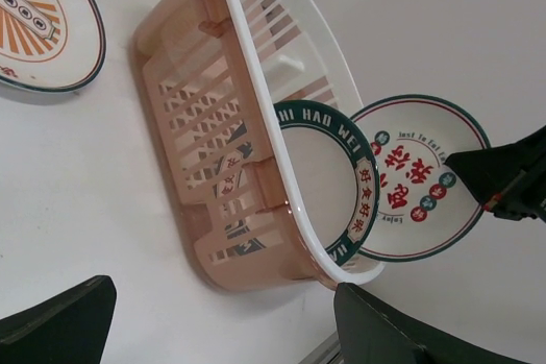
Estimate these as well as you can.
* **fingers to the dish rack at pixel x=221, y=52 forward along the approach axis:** 29.9 cm
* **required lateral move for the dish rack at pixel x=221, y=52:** left
